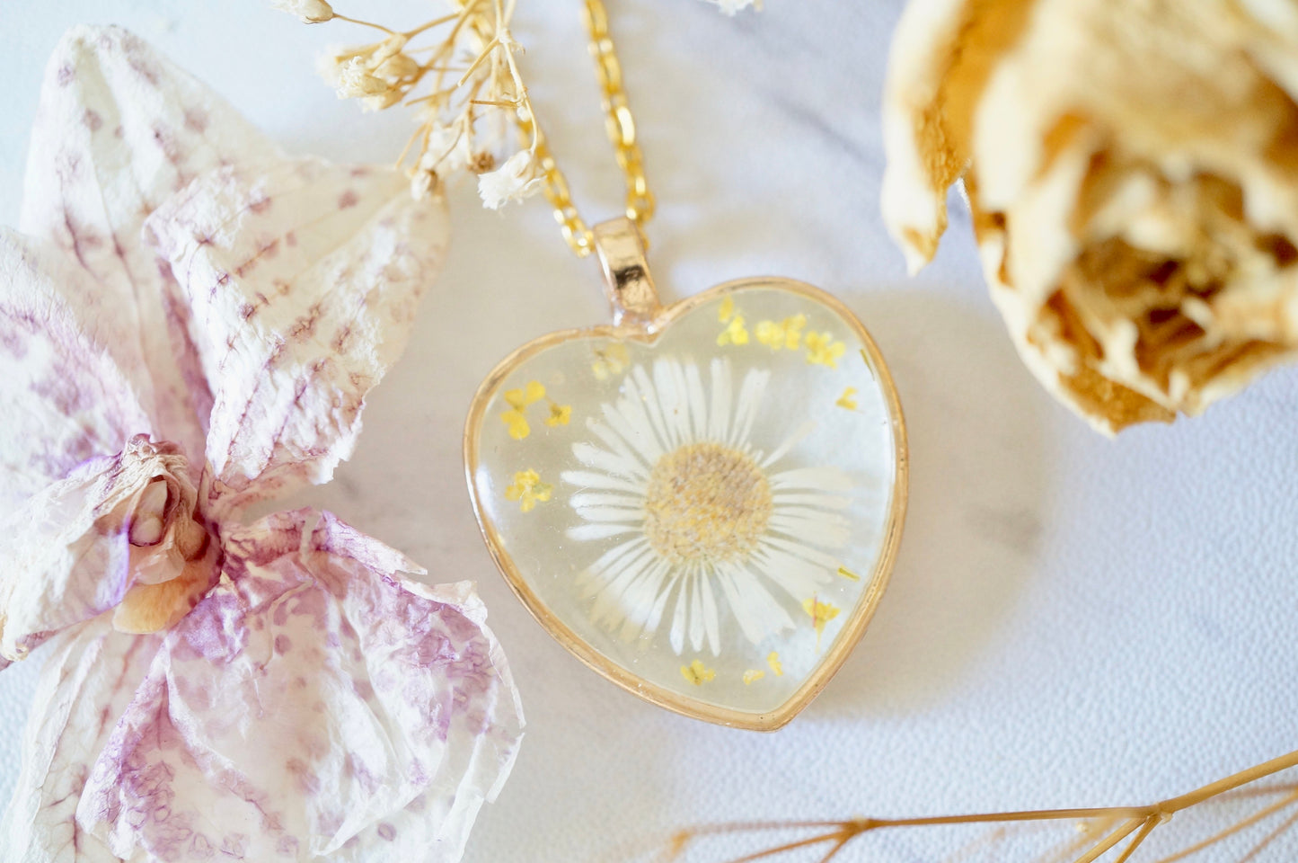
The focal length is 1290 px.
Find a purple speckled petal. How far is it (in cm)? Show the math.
Pixel: (114, 186)
Edge pixels: (107, 30), (200, 463)
Size in pixels = √((200 - 107)² + (463 - 30)²) = 443 px
Physical size ≈ 2.6 cm
Depth = focal length × physical size / size in pixels = 1290 × 2.6 / 443 = 7.6 cm
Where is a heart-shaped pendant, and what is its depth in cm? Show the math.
Pixel: (694, 489)
Edge pixels: (597, 227), (807, 699)
Size in pixels = √((807 - 597)² + (699 - 227)²) = 517 px
Physical size ≈ 3.2 cm
Depth = focal length × physical size / size in pixels = 1290 × 3.2 / 517 = 8.0 cm
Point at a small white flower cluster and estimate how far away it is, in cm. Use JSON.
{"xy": [373, 72], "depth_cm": 7.2}
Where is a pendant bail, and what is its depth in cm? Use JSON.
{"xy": [626, 271], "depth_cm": 8.0}
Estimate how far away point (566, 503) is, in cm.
8.0
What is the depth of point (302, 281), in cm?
7.4
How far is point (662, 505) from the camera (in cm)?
8.0
